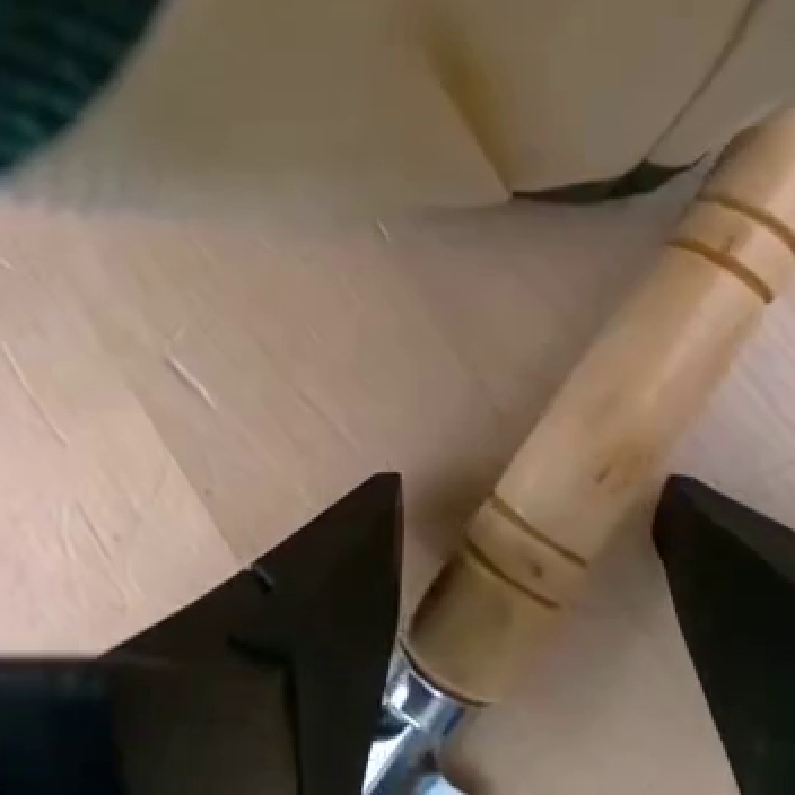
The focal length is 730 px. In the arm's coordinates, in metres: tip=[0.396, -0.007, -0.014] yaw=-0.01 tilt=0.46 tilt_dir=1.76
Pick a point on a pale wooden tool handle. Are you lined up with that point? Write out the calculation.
Pale wooden tool handle: at (583, 470)
Spot straight below the gripper: (544, 511)
Error right in the image ~ 0.005 m
Error up in the image ~ 0.006 m
Image right, in the arm's axes = (cos(yaw), sin(yaw)) = (cos(-0.01), sin(-0.01)) = (1.000, -0.010)
Image up, in the arm's axes = (-sin(yaw), cos(yaw)) = (0.010, 1.000)
Move = error right * image right + error up * image up = 0.005 * (1.000, -0.010) + 0.006 * (0.010, 1.000) = (0.005, 0.006) m
New position = tip + move = (0.396, -0.007) + (0.005, 0.006) = (0.401, -0.001) m
Length of the move = sqrt(0.005**2 + 0.006**2) = 0.008 m
Lined up (within 0.02 m)? 0.008 < 0.02, so yes
